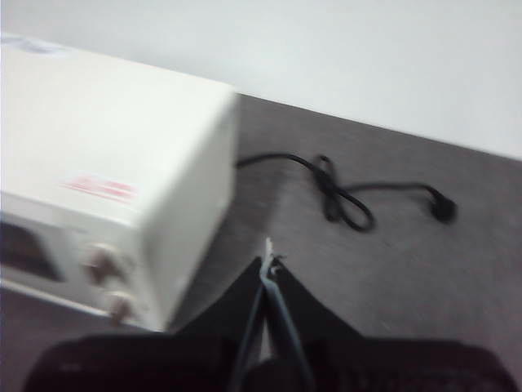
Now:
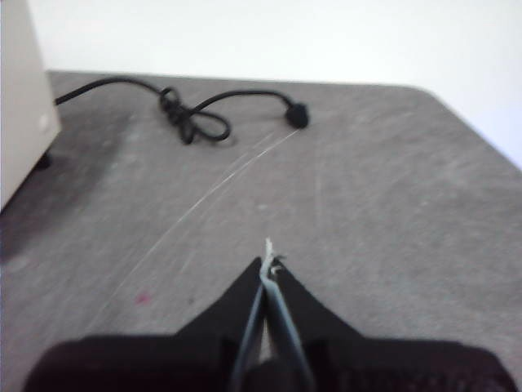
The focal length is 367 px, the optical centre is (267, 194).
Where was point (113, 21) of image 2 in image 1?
[288, 59]
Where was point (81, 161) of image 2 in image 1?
[240, 222]
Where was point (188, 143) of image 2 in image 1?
[331, 219]
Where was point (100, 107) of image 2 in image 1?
[260, 151]
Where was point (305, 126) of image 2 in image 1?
[450, 223]
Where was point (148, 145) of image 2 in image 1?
[295, 214]
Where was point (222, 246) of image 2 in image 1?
hidden
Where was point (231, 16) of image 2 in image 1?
[404, 73]
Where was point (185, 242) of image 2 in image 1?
hidden
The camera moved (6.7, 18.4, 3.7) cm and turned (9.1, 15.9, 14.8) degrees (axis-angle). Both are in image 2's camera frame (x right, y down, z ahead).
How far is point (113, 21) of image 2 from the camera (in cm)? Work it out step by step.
Match in image 1: (288, 59)
Lens distortion: small
Corrected for the turn = (288, 59) rotated by (-9.1, -15.9, -14.8) degrees = (159, 131)
Shift in y = 131 - 21 = 110 px
Pixels from centre = 131 - 194 = -63 px
Depth = (focal length × move down - pixels from centre × move ahead) / shift = (367 × 18.4 - (-63) × 3.7) / 110 = (6752.8 - (-233.1)) / 110 = 6985.9 / 110 = 63.5 cm
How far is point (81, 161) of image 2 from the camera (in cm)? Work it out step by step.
Match in image 1: (240, 222)
Lens distortion: small
Corrected for the turn = (240, 222) rotated by (-9.1, -15.9, -14.8) degrees = (148, 306)
Shift in y = 306 - 161 = 145 px
Pixels from centre = 306 - 194 = 112 px
Depth = (focal length × move down - pixels from centre × move ahead) / shift = (367 × 18.4 - 112 × 3.7) / 145 = (6752.8 - 414.4) / 145 = 6338.4 / 145 = 43.7 cm
